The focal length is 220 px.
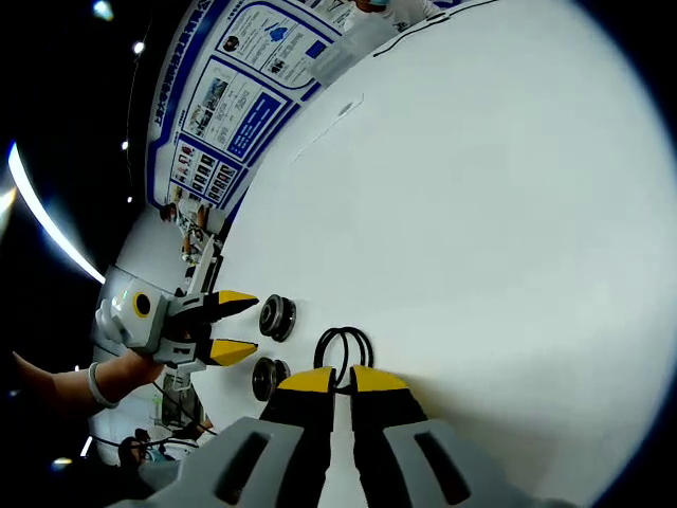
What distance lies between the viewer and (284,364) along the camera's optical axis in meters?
0.173

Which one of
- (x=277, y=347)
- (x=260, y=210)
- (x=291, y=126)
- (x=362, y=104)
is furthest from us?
(x=291, y=126)

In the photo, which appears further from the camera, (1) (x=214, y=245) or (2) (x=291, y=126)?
(1) (x=214, y=245)

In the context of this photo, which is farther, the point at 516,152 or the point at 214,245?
the point at 214,245

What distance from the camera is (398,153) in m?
0.185

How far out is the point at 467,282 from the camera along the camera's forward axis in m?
0.099

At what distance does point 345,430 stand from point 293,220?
10.32 inches

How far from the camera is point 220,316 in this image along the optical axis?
0.223 m

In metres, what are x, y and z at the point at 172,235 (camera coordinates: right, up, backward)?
(-3.223, 0.507, -3.363)

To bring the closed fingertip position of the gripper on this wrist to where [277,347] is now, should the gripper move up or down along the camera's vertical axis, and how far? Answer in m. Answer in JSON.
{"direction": "down", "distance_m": 0.023}

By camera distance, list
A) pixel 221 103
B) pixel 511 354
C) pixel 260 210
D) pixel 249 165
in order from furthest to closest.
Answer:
pixel 249 165 → pixel 221 103 → pixel 260 210 → pixel 511 354

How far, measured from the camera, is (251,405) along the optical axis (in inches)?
7.89

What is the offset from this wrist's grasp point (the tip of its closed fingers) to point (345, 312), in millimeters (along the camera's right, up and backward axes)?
(-2, 26, -30)

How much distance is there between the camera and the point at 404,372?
104 mm

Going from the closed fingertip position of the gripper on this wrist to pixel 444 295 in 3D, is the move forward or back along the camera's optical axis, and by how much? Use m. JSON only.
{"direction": "back", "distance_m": 0.020}

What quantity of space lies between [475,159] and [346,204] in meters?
0.128

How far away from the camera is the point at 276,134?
209.6cm

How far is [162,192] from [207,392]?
4.051 meters

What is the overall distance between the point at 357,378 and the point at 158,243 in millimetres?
4651

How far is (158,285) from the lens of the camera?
3068mm

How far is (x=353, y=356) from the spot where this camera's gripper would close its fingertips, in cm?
0.9

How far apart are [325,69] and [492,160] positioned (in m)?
0.977

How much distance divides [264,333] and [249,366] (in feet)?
0.293

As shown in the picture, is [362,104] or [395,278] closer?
[395,278]

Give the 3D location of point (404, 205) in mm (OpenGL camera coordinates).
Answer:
(44, 40, -153)

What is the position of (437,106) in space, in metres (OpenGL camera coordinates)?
(0.094, 0.154, -0.168)

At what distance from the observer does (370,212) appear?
180 mm
